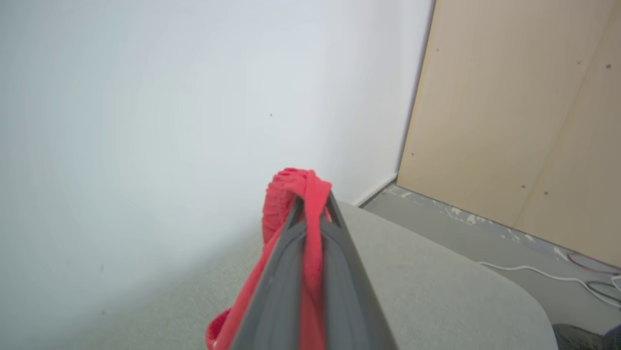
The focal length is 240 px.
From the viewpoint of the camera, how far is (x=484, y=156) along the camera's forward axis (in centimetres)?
100.3

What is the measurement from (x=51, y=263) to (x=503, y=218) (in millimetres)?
1429

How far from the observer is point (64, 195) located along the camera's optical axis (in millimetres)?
325

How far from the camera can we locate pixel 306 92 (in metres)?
0.635

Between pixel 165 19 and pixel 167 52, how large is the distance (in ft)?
0.153

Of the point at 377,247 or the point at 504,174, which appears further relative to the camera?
the point at 504,174

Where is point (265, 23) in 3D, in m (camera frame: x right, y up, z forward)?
(-0.100, 0.338, 0.484)

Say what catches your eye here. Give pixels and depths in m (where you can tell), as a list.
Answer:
- white cord (525,267)
- tan wooden panel (510,122): 0.904 m

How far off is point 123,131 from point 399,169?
1.214 metres

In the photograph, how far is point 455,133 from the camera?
1.048 meters

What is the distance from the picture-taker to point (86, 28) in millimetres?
293

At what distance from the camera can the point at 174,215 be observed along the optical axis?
461 millimetres

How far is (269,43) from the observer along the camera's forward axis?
0.508 metres

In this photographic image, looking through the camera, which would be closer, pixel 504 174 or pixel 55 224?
pixel 55 224

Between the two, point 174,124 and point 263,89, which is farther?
point 263,89

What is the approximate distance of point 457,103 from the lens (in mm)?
1009

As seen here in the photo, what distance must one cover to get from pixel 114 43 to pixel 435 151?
119.2 cm

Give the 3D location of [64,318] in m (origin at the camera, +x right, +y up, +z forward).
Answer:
(-0.411, -0.218, 0.361)
